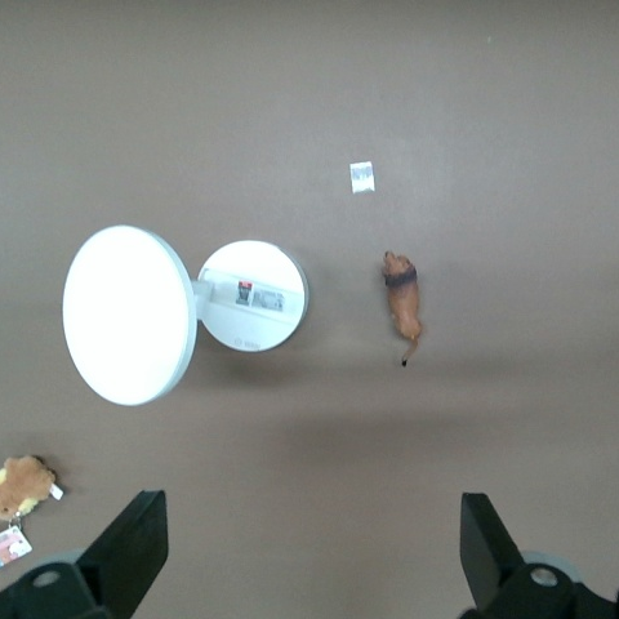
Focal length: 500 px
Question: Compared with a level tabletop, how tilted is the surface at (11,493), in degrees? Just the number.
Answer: 13

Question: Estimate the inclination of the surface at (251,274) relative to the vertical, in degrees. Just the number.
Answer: 81

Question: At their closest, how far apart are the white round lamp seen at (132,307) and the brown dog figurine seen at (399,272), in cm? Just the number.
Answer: 8.2

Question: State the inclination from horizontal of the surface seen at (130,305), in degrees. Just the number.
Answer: 21

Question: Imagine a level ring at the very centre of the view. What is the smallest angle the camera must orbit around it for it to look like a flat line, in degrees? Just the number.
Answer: 81

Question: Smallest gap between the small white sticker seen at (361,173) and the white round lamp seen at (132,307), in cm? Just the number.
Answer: 10.0

